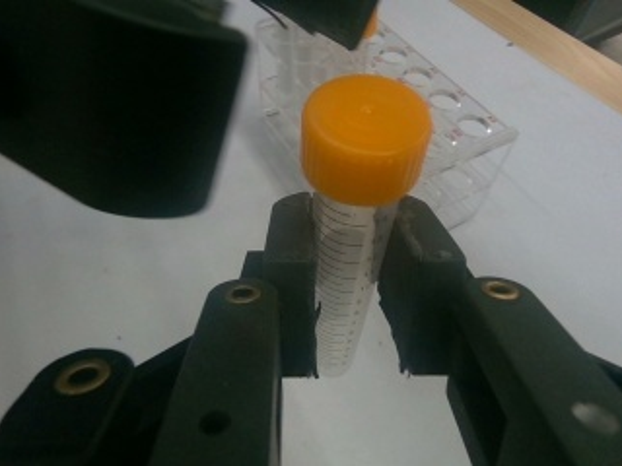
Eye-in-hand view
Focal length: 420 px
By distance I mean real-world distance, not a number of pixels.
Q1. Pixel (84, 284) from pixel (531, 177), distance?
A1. Around 298 mm.

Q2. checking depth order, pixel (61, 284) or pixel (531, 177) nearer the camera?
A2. Pixel (61, 284).

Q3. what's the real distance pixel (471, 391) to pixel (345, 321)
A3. Around 37 mm.

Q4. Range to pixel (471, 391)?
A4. Around 72 mm.

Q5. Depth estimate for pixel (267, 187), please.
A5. Around 285 mm.

